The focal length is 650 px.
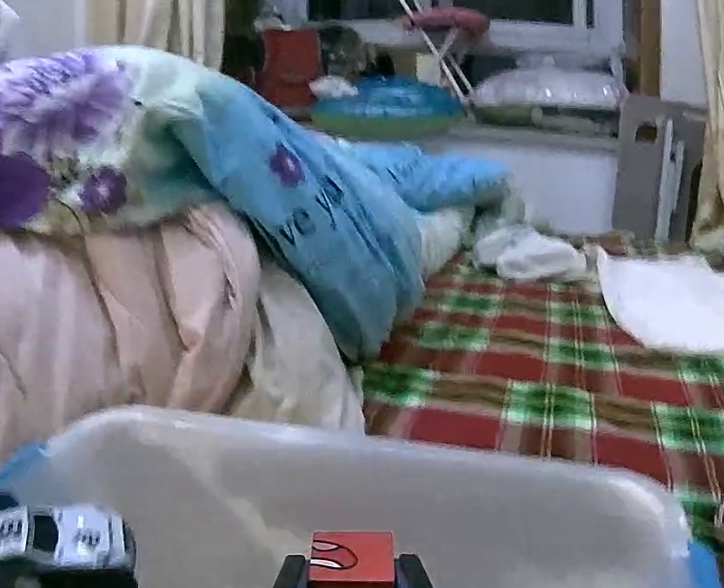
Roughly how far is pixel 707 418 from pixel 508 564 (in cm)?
44.1

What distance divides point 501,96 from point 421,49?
545 millimetres

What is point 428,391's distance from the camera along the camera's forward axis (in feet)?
2.065

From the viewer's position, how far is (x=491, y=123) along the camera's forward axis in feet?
6.733

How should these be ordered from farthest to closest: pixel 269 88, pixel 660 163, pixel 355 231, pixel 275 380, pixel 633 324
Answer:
pixel 269 88 → pixel 660 163 → pixel 633 324 → pixel 355 231 → pixel 275 380

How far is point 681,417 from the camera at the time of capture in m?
0.579

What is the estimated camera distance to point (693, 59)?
1717mm

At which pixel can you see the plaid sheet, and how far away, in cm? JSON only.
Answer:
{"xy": [576, 391], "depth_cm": 62.9}

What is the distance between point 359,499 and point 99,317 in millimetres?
290

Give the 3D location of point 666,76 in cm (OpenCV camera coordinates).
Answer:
(93.1, -71.2, 179.4)

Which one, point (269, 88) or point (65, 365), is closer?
point (65, 365)

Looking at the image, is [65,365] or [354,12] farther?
[354,12]

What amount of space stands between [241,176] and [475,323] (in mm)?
428

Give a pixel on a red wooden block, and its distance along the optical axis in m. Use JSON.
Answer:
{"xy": [352, 587], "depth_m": 0.116}

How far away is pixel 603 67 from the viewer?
216.1cm

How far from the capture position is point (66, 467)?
0.857ft

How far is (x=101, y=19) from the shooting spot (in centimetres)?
204.0

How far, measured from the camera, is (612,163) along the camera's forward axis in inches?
75.90

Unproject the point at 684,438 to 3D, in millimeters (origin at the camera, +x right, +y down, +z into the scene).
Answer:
(301, 123, 541)
